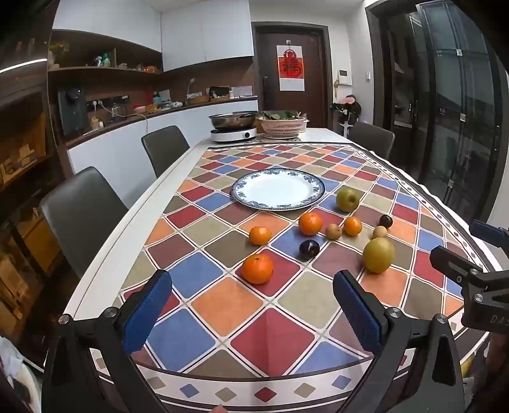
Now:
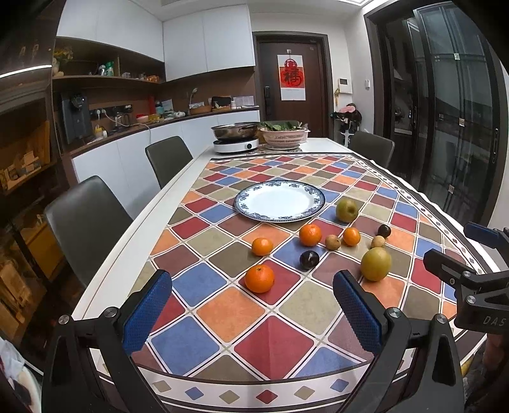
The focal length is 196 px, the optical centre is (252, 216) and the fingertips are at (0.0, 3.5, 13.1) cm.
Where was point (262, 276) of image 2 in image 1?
[260, 267]
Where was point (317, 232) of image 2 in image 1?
[317, 221]
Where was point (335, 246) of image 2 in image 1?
[335, 236]
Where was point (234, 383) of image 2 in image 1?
[231, 380]
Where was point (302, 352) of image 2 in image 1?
[302, 347]
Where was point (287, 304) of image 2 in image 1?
[286, 295]
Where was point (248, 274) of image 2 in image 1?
[245, 264]
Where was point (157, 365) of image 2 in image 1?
[150, 361]
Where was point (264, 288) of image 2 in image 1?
[262, 279]
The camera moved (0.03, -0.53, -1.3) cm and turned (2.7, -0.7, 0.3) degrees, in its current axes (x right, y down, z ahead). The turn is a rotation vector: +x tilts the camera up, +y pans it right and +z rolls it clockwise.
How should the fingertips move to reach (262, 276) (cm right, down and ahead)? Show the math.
Match in image 1: (260, 267)
Lens distortion: small
Without the rotation = (260, 267) rotated by (-2.7, 0.7, -0.3) degrees = (263, 277)
Disparity in x = 263 − 262 = 1 px, too small to triangulate
Depth ≈ 24.6 cm
Right of the camera ≈ 1.2 cm
Down from the camera ≈ 7.9 cm
Offset = (right, down, depth) − fingertips = (1.2, 7.9, 24.6) − (0.0, 3.5, 13.1) = (1.2, 4.4, 11.5) cm
Between the fingers? no
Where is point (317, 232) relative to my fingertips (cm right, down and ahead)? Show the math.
Match in image 1: (317, 221)
Lens distortion: small
Without the rotation = (317, 221) rotated by (-2.7, 0.7, -0.3) degrees = (320, 230)
Disparity in x = 320 − 317 = 3 px, too small to triangulate
Depth ≈ 31.6 cm
Right of the camera ≈ 10.9 cm
Down from the camera ≈ 2.7 cm
Offset = (right, down, depth) − fingertips = (10.9, 2.7, 31.6) − (0.0, 3.5, 13.1) = (10.9, -0.8, 18.5) cm
Between the fingers? no
